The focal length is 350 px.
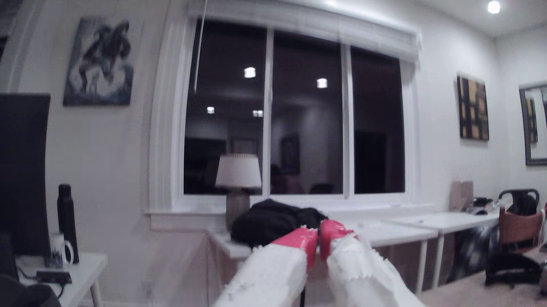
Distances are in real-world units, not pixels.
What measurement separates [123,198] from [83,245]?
344 mm

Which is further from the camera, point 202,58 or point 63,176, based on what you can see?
point 202,58

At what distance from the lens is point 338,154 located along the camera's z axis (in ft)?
6.675

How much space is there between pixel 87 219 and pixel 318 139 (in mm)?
1344

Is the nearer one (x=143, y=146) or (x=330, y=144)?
(x=143, y=146)

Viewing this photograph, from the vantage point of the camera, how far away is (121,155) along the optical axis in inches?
59.40

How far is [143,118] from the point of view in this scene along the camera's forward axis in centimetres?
155.8

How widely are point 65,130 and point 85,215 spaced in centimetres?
43.2

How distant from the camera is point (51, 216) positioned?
4.405 ft

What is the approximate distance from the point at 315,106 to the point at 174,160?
862 millimetres

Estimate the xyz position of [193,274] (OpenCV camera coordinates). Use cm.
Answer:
(-45.8, 55.8, 158.5)

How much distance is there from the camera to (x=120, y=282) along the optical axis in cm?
146.2

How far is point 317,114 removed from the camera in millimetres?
2006

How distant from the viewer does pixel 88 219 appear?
1425 millimetres

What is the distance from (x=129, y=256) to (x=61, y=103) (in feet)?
2.778

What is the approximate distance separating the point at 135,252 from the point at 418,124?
1.815 meters

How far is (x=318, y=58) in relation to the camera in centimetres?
203.9

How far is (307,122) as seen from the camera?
198.3 centimetres

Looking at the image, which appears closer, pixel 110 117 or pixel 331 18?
pixel 110 117

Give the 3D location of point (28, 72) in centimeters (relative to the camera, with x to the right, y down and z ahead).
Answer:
(-139.1, -47.9, 129.9)

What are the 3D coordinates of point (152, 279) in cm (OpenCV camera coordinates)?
(-65.7, 58.4, 151.7)
